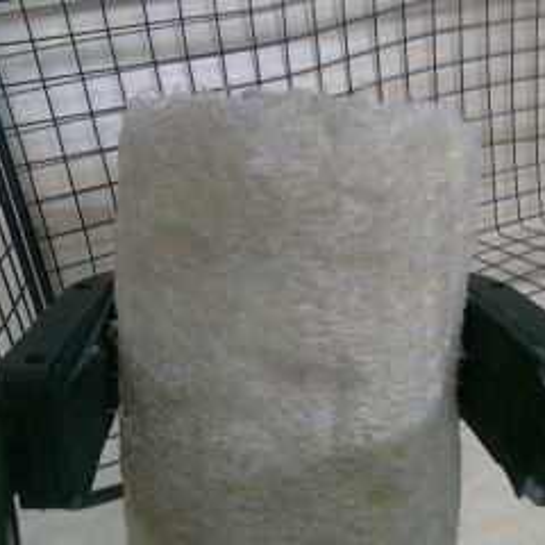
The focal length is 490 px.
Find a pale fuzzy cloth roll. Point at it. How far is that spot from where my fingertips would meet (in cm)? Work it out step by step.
Where the fingertips would meet: pixel (278, 305), depth ≈ 11.4 cm
Pale fuzzy cloth roll: pixel (298, 198), depth ≈ 6.7 cm
Forward = object depth - fingertip depth = 6.7 - 11.4 = -4.7 cm
Right of the fingertips ≈ -0.1 cm
Down from the fingertips ≈ -1.7 cm
Straight-line distance = √(forward² + right² + down²) = √((-4.7)² + (-0.1)² + (-1.7)²) = 5.0 cm
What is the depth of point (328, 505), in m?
0.07
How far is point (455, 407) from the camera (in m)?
0.09
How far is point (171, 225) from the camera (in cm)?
7.1
